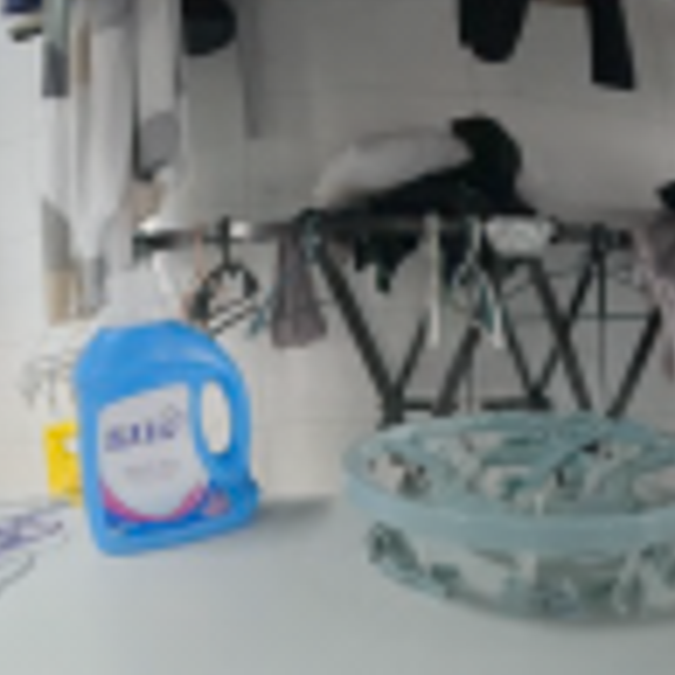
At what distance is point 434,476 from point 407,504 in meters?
0.141

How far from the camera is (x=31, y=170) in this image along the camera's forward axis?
5.027ft

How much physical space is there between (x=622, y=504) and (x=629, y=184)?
1.449m

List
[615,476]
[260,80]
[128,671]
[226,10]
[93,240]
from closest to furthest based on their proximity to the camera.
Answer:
[128,671]
[615,476]
[93,240]
[226,10]
[260,80]

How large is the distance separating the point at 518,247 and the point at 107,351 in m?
0.806

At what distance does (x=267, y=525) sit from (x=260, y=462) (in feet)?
3.869

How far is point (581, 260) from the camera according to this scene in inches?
50.66

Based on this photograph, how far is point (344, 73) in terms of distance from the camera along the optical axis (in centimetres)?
153.6

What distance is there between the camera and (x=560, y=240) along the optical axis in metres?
1.127

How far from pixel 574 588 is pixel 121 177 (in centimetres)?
87.9

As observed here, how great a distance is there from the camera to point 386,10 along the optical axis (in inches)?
59.61

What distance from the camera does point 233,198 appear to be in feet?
5.109

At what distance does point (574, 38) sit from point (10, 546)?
1817 mm

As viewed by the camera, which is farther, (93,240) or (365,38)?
(365,38)

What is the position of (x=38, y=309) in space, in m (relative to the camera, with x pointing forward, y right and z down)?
(1.583, -0.833, -0.121)

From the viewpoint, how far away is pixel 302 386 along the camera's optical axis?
165.4 centimetres

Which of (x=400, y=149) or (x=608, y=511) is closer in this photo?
(x=608, y=511)

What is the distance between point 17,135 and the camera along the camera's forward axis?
1516 mm

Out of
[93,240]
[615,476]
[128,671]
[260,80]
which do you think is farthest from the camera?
[260,80]

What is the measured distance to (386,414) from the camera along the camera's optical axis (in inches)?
46.18

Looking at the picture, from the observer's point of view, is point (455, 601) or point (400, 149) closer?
point (455, 601)

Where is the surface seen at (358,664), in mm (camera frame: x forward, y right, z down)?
(315, 13, 186)

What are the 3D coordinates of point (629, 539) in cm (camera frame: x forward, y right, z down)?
(33.0, 18.2, 11.4)
